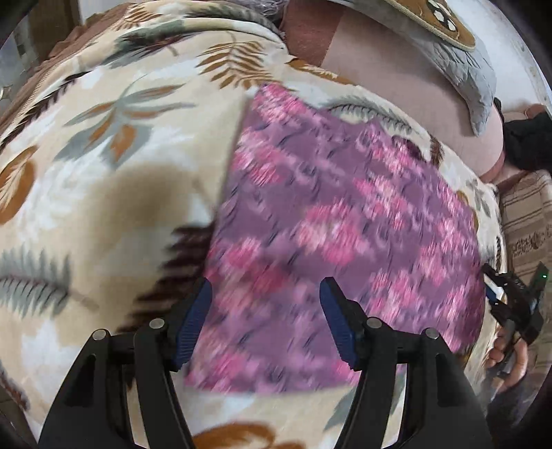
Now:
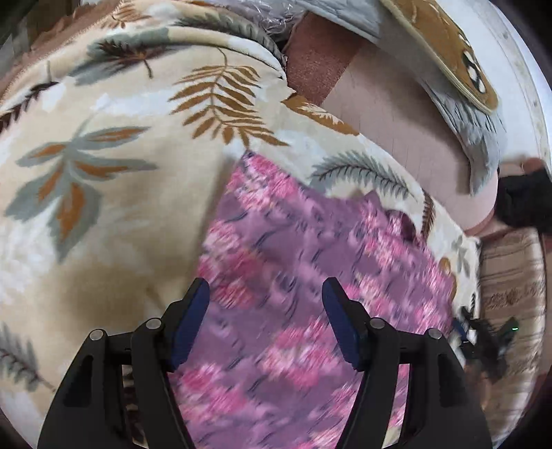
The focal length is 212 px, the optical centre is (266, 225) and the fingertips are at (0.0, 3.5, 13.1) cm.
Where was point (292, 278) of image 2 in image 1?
[313, 167]
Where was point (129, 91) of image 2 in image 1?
[160, 65]
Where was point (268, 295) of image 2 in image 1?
[294, 178]
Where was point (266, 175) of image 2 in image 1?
[279, 97]
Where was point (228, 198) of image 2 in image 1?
[253, 113]
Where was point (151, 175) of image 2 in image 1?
[191, 110]
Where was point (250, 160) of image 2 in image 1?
[266, 87]
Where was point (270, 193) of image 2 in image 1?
[285, 109]
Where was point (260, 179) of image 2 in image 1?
[276, 100]
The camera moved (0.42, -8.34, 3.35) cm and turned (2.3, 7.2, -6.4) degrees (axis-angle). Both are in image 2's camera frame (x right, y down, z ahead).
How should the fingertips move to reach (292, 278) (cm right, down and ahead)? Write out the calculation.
Same point in image 1: (313, 167)
Lens distortion: small
Without the rotation = (313, 167) rotated by (-2.3, -7.2, 6.4) degrees = (291, 181)
Parallax in y = 181 - 278 = -97 px
Pixels from centre = 181 - 225 = -44 px
Depth = (focal length * move down - pixels from centre * move ahead) / parallax = (212 * (-8.34) - (-44) * 3.35) / (-97) = (-1768.08 - (-147.4)) / (-97) = -1620.68 / (-97) = 16.7 cm
Right of the camera = (x - centre x) * depth / focal length = (292 - 266) * 16.7 / 212 = 2.0 cm
Down from the camera = (y - centre y) * depth / focal length = (278 - 225) * 16.7 / 212 = 4.2 cm
Offset = (right, down, depth) - fingertips = (2.0, 4.2, 16.7) - (0.0, 3.5, 13.1) = (2.0, 0.7, 3.6) cm
Would the fingertips close on that exact spot? no
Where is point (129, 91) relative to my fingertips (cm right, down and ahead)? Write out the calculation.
Same point in image 1: (160, 65)
Lens distortion: too large to triangulate
Depth ≈ 16.0 cm
Right of the camera ≈ -15.0 cm
Down from the camera ≈ -14.6 cm
Offset = (right, down, depth) - fingertips = (-15.0, -14.6, 16.0) - (0.0, 3.5, 13.1) = (-15.0, -18.1, 2.9) cm
Would the fingertips close on that exact spot? no
